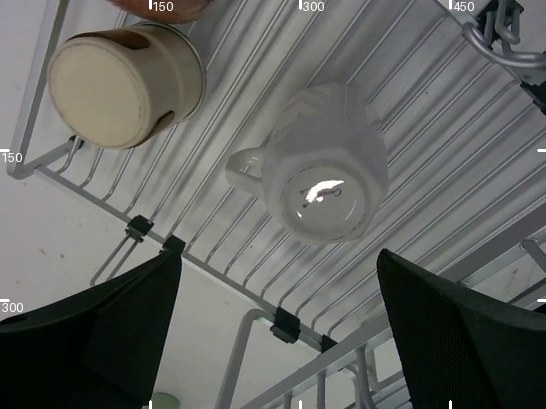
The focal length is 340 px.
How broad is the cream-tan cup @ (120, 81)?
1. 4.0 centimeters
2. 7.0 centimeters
2

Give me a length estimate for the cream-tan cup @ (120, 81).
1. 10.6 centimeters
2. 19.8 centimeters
1

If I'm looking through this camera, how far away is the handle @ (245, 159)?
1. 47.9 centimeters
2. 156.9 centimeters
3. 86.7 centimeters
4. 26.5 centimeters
4

